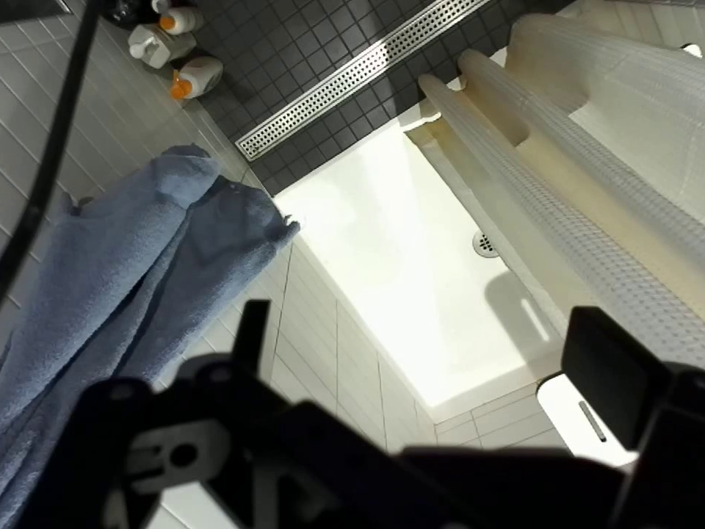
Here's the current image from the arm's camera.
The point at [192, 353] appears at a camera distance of 0.83 meters.
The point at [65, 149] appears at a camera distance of 0.81 meters.
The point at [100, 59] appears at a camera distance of 1.07 meters.
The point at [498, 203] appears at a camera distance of 0.87 meters.
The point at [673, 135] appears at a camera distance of 0.69 meters.
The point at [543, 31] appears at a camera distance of 1.16 meters.
